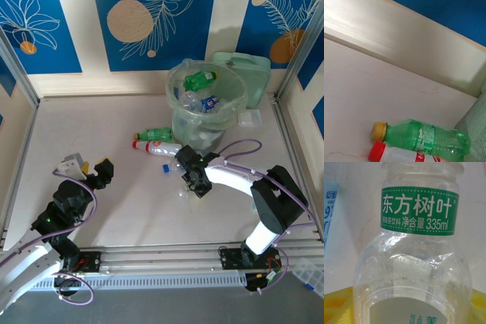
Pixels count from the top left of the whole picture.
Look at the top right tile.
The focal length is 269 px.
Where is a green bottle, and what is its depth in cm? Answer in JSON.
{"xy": [425, 138], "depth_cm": 41.0}
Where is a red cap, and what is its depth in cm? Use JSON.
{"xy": [376, 152], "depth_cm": 37.9}
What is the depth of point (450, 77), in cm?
72.0
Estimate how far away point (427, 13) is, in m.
0.60
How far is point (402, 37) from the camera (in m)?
0.63
